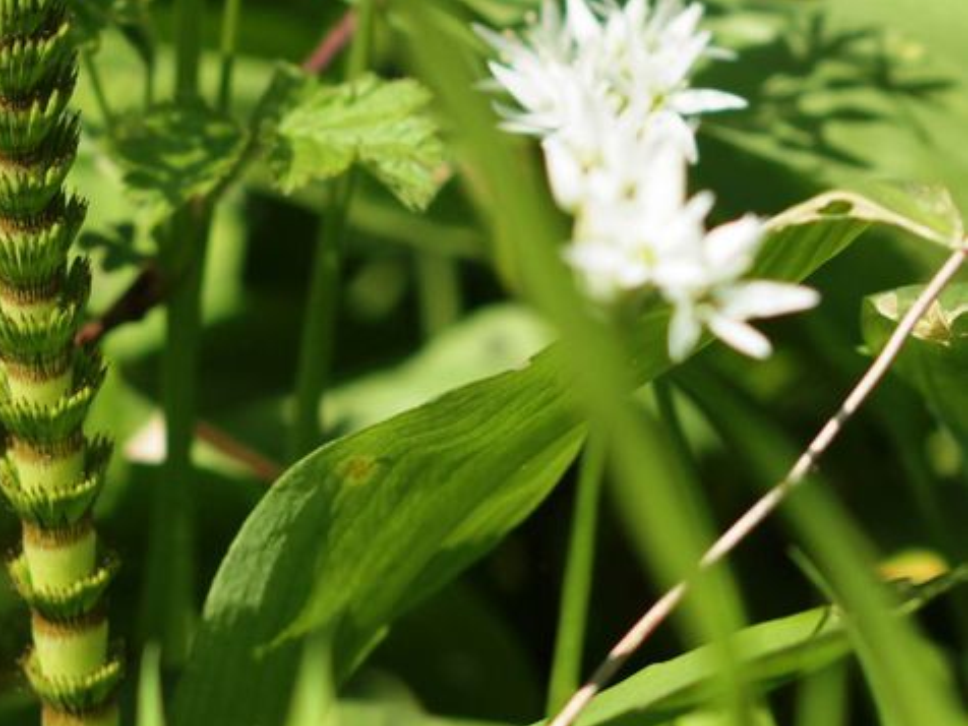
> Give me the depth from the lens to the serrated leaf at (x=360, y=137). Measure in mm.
433 millimetres.
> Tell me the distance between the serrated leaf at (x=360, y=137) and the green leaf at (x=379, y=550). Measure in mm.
52 millimetres.
